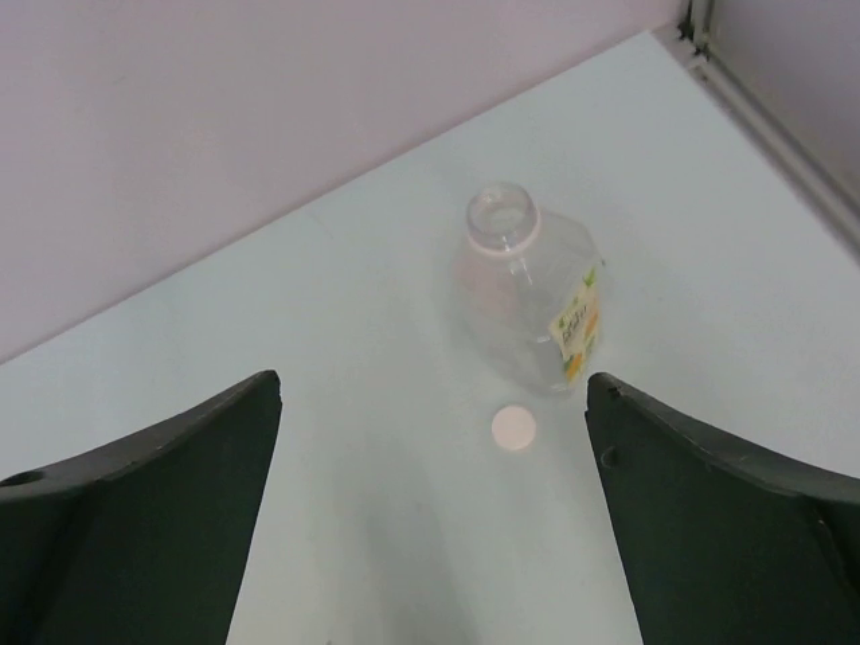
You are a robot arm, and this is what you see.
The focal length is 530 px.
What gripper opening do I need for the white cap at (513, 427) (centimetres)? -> Maybe 3.9 cm.
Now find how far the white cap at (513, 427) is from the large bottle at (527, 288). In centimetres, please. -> Just about 18.4 cm.
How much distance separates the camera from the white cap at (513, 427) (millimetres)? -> The white cap at (513, 427) sits about 448 mm away.
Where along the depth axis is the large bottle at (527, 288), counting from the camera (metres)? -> Close to 0.300 m.
